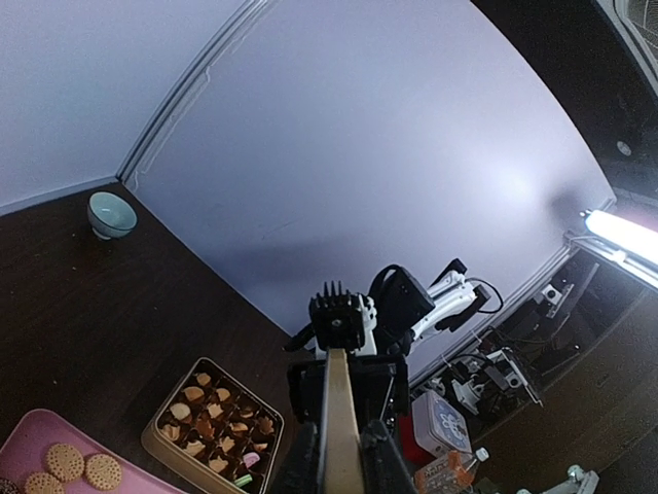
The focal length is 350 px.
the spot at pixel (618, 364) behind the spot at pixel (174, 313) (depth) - 1433 mm
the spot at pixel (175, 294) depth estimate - 657 mm
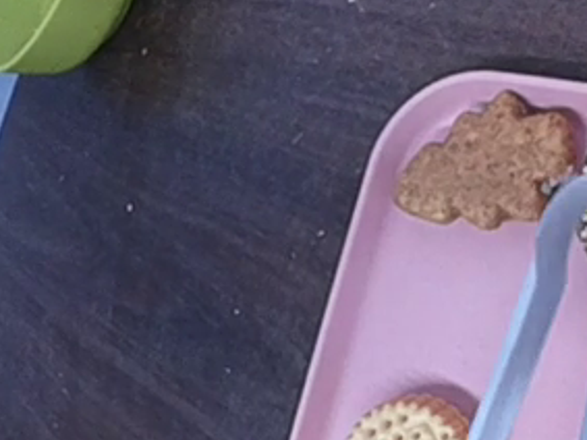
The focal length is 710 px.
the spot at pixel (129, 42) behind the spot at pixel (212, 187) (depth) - 71 mm
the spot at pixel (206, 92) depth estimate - 306 mm
